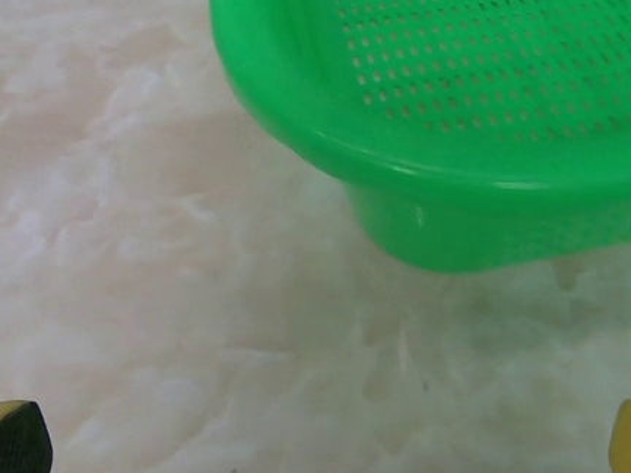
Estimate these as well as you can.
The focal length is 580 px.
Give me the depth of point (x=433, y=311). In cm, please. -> ~18.9 cm
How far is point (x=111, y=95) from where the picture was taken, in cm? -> ~25.5 cm
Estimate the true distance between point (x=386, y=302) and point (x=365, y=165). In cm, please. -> ~9.2 cm
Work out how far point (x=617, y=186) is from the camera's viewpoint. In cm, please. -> ~10.2 cm
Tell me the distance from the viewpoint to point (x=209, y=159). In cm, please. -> ~23.1 cm
